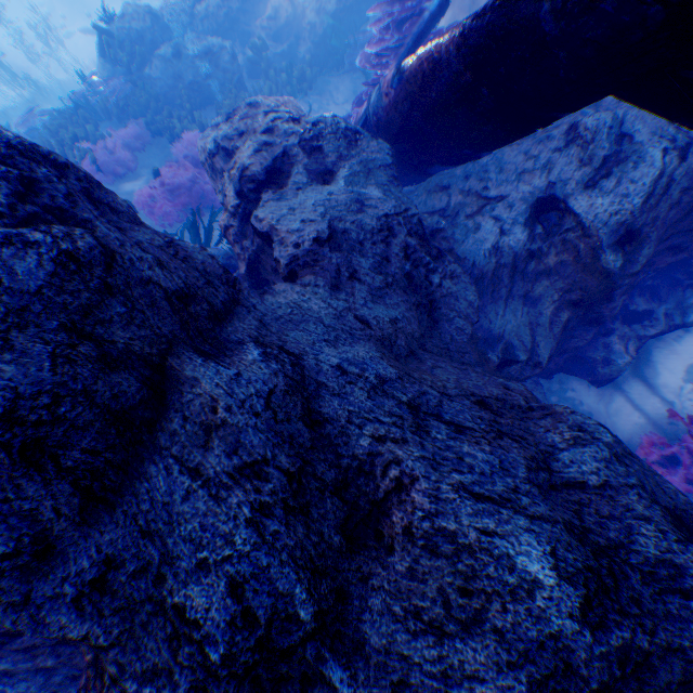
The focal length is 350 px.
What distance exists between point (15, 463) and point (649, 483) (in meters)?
3.35

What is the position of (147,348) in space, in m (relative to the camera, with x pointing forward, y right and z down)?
(1.87, -1.07, 0.01)

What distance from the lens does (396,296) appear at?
10.7 feet

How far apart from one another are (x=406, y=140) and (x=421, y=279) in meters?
1.97

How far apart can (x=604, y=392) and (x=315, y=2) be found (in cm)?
1260

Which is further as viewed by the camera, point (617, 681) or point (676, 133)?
point (676, 133)

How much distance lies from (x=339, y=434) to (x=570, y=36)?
2.53 m

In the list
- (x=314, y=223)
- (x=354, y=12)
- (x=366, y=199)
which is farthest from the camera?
(x=354, y=12)

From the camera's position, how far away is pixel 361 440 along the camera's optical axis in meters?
2.13

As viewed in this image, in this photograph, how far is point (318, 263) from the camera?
3.20 meters

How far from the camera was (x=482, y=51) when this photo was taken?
7.78ft

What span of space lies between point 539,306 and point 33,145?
5.01 m

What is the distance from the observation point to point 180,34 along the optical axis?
37.5 ft

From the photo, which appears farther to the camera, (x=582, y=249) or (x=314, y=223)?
(x=582, y=249)

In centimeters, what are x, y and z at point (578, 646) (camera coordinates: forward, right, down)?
(148, 99, 128)

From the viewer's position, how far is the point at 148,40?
10.9m

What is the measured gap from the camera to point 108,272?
192cm

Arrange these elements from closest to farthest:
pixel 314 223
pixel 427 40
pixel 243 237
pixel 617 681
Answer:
pixel 617 681
pixel 314 223
pixel 243 237
pixel 427 40

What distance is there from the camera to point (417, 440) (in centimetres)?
214

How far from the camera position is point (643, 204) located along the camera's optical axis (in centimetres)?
350

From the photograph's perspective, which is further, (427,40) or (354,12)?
(354,12)

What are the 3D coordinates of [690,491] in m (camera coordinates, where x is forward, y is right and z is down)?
(4.66, 4.63, 1.95)

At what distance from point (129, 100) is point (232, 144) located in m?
8.71
